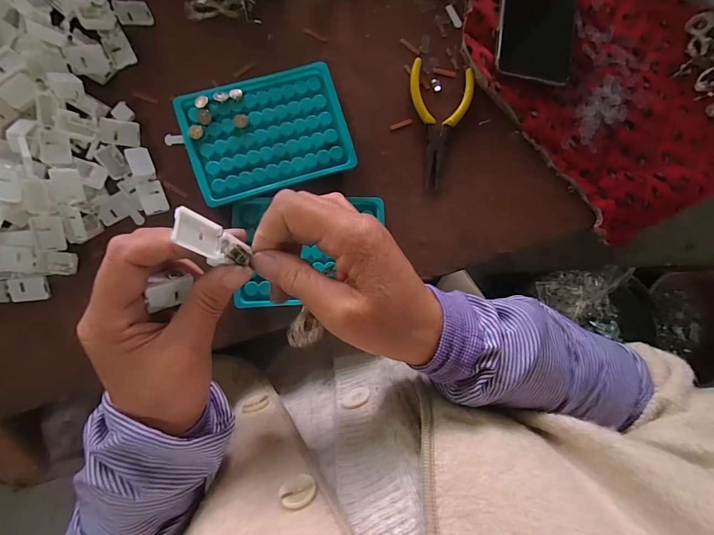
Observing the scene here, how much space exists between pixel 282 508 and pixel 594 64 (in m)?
0.478

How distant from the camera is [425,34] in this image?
356 mm

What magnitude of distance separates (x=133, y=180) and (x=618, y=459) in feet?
1.284

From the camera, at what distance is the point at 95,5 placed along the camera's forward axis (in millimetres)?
305

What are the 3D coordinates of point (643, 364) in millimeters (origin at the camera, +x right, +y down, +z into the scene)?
(219, 75, 281)

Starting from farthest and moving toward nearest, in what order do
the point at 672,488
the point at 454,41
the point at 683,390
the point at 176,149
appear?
the point at 454,41 > the point at 176,149 > the point at 683,390 > the point at 672,488

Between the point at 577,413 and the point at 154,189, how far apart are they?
371mm

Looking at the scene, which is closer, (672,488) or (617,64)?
(672,488)

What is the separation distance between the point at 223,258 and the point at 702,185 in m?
0.478

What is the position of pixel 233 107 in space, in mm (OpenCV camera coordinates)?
(-105, -136, 311)

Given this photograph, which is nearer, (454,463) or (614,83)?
(454,463)

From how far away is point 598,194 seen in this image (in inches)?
14.43

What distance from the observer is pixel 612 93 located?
0.372 metres

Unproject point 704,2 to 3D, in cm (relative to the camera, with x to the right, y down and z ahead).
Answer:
(35.9, -27.4, 37.8)

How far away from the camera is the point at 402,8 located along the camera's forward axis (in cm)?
35.7

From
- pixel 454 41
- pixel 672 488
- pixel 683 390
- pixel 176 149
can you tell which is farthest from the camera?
pixel 454 41

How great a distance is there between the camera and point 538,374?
0.243 meters

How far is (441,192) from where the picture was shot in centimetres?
35.0

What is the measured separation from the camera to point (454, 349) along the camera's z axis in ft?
0.712

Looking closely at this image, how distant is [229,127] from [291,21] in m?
0.124

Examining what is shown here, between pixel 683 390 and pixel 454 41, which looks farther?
pixel 454 41

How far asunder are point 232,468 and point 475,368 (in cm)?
17.5

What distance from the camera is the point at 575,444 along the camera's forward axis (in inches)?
8.87
